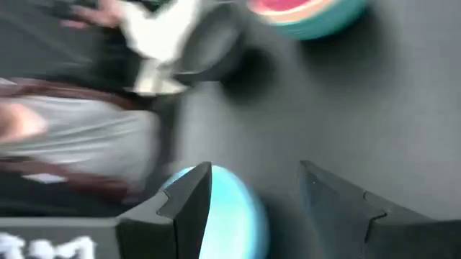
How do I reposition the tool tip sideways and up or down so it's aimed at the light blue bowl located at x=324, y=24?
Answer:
Right by 10.3 cm, then up by 7.9 cm.
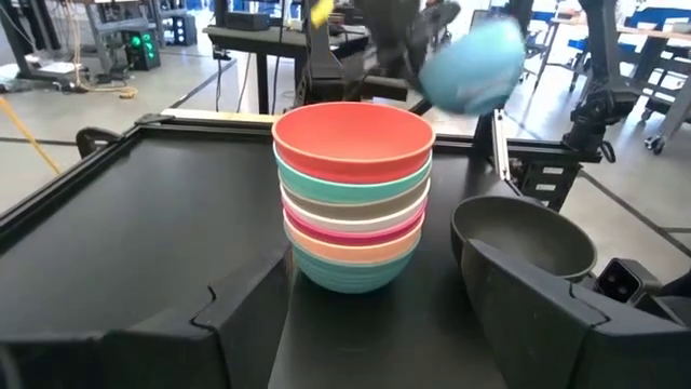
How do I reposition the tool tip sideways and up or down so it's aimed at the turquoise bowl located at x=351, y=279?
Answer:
Left by 0.8 cm, then down by 13.7 cm.
